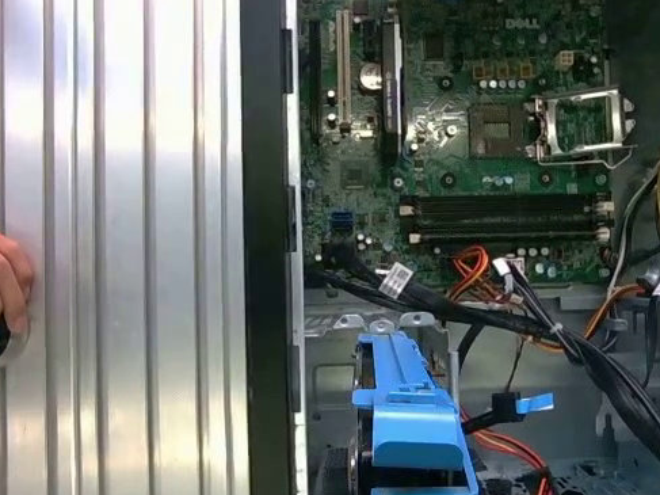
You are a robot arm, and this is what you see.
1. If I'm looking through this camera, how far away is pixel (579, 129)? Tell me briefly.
Its depth is about 16.0 inches.
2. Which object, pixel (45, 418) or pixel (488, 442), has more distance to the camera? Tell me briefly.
Probably pixel (45, 418).
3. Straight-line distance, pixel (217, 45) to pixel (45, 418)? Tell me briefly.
Estimated: 12.8 inches.
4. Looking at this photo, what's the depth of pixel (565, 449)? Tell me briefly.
The camera is 16.2 inches from pixel (565, 449).
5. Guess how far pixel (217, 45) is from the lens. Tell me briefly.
It's about 17.4 inches away.
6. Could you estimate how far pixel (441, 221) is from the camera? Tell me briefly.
Roughly 15.6 inches.
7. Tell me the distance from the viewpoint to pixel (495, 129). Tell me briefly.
It's roughly 16.1 inches from the lens.
